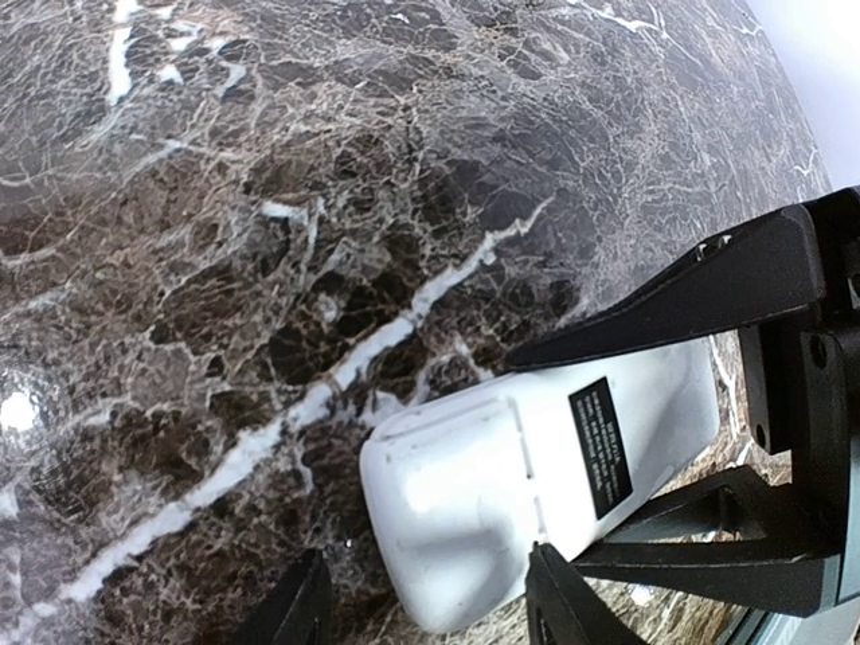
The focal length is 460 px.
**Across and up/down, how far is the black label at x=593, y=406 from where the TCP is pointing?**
Before approaching the black label, the arm must first move 44mm right and 20mm up.

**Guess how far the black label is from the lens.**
The photo places the black label at a depth of 116mm.

